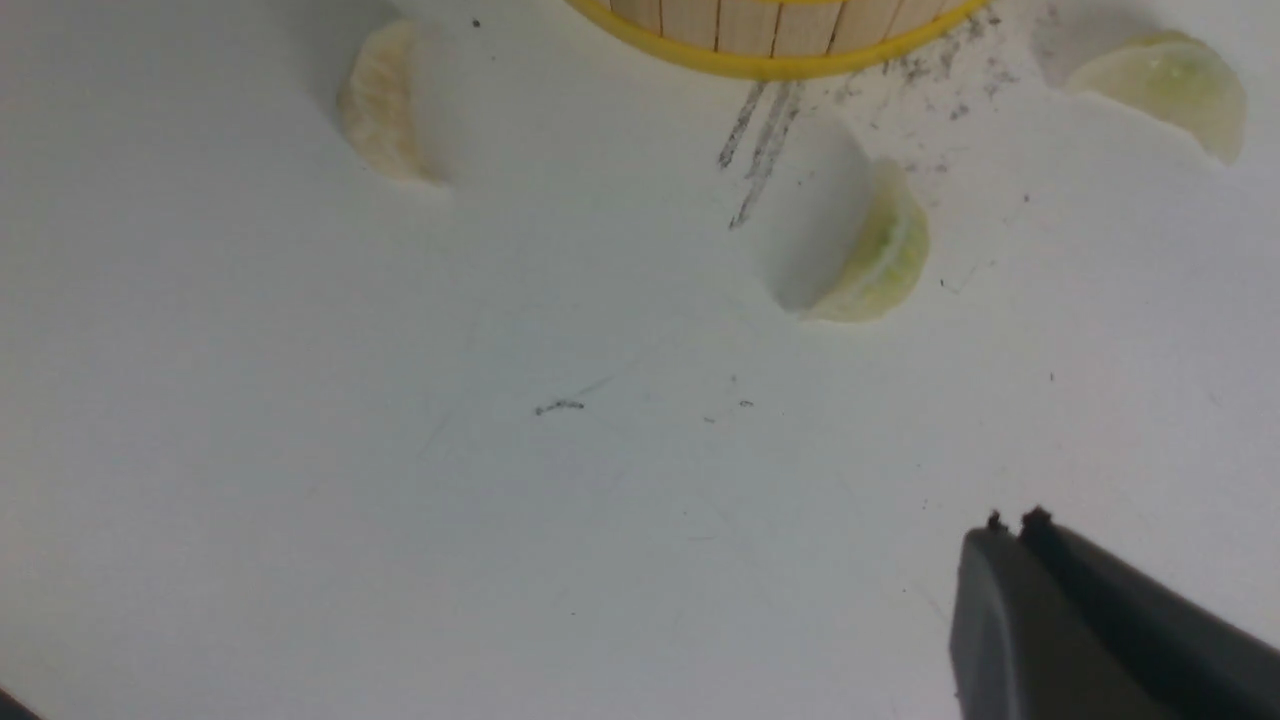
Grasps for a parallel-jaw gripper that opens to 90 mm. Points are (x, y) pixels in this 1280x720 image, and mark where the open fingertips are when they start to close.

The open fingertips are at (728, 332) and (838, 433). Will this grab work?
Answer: No

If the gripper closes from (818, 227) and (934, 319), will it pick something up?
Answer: Yes

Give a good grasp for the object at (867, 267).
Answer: [[824, 230], [946, 294]]

